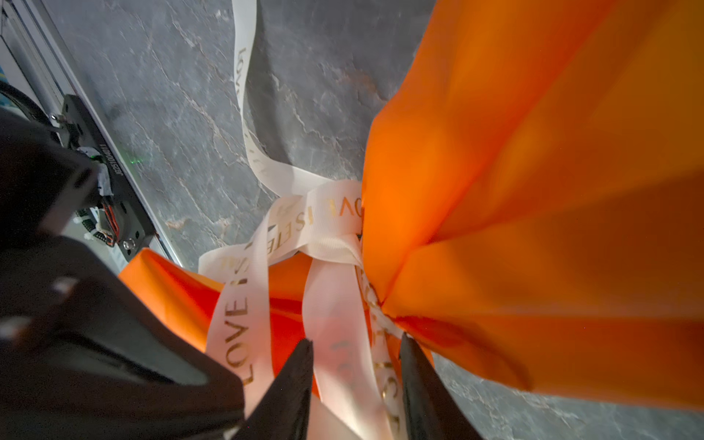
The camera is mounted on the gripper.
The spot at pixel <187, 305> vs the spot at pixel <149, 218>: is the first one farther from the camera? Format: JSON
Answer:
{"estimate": false}
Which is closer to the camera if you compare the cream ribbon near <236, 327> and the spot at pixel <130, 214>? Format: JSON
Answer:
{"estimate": "cream ribbon near <236, 327>"}
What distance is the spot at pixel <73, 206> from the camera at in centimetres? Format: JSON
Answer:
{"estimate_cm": 8.1}
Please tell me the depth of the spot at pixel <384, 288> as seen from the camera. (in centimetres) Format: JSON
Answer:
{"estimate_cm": 10.2}
